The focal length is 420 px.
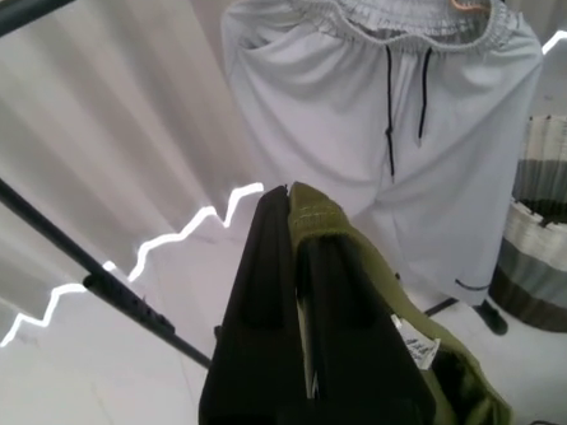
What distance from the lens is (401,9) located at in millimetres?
481

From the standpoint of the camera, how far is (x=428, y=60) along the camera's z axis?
48.6cm

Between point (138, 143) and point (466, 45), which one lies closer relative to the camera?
point (466, 45)

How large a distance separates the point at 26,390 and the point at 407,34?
157.6 centimetres

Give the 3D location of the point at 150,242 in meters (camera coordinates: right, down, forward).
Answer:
(-0.506, 0.114, 1.539)

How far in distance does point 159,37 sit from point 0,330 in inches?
49.02

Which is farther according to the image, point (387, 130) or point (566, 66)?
point (566, 66)

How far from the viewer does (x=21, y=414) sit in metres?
1.302

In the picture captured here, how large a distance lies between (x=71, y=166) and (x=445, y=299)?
1.158 m

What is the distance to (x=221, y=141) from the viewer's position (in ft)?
4.419

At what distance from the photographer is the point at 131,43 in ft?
3.285

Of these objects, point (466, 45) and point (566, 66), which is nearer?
point (466, 45)

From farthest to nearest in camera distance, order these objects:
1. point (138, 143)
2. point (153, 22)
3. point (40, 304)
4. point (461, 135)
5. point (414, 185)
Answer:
point (40, 304), point (138, 143), point (153, 22), point (414, 185), point (461, 135)

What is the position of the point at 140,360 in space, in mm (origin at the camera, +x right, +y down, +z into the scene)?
(-473, 492, 1333)

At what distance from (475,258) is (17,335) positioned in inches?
62.36

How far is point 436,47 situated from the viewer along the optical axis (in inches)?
18.16

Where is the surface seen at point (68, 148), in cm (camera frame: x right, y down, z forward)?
(-60.9, -18.2, 112.2)

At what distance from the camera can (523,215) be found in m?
0.852

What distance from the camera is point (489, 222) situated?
707mm

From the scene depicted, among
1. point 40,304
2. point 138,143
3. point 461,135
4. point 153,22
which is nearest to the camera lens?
point 461,135

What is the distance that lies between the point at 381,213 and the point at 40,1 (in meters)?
0.671

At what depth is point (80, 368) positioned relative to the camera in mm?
1357

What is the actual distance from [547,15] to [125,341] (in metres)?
1.924
